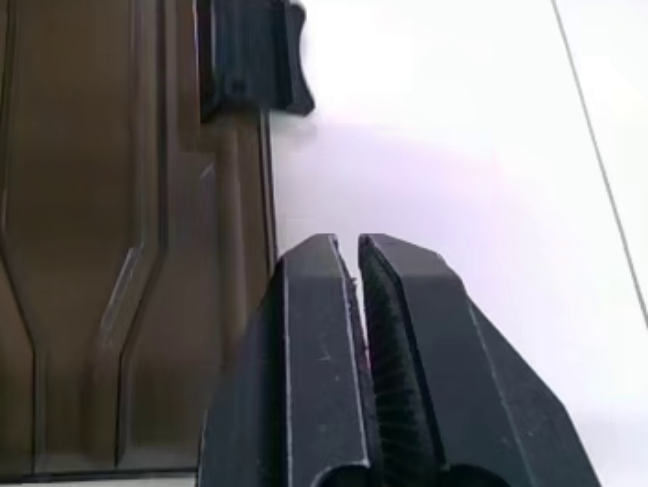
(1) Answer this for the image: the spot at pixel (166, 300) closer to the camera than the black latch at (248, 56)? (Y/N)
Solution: Y
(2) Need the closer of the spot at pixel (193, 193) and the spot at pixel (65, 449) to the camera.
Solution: the spot at pixel (65, 449)
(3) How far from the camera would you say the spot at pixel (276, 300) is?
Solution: 3.1in
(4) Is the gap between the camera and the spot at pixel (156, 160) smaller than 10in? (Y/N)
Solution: Y
